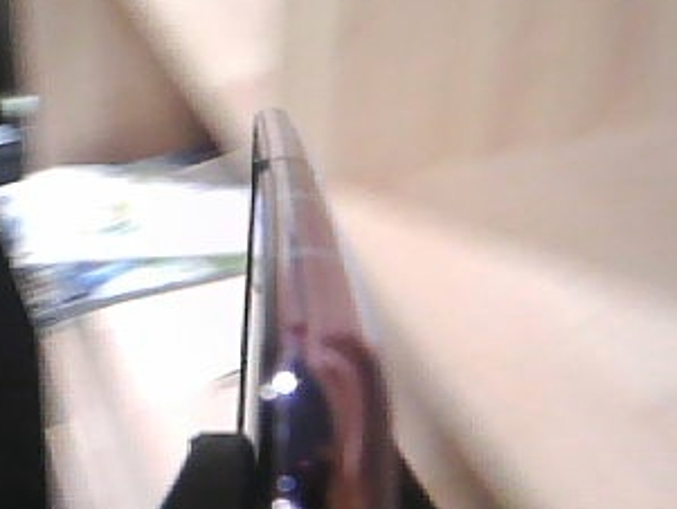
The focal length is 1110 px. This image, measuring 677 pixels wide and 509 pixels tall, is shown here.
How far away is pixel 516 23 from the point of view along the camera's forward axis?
0.411m

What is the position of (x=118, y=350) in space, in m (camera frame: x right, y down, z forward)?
(-0.160, 0.070, 0.810)

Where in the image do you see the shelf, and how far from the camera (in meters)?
(651, 343), 0.372 meters

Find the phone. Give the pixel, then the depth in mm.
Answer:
[295,275], 100 mm

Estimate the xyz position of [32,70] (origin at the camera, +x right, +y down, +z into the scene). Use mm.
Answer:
(-259, -156, 935)

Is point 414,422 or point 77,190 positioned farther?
point 77,190

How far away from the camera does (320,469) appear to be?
0.086 meters

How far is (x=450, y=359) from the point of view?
1.176 ft

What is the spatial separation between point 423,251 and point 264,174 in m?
0.279

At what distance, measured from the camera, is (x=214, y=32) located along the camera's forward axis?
519mm

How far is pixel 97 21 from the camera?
94.6 centimetres

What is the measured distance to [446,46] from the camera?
0.402 meters

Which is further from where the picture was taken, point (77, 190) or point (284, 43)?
point (77, 190)

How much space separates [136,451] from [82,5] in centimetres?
39.4

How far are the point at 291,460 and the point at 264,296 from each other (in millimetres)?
18

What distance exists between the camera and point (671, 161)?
46.8 centimetres

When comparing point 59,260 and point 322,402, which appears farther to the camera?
point 59,260

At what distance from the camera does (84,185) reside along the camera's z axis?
3.173 ft

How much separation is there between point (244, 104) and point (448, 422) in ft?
0.591
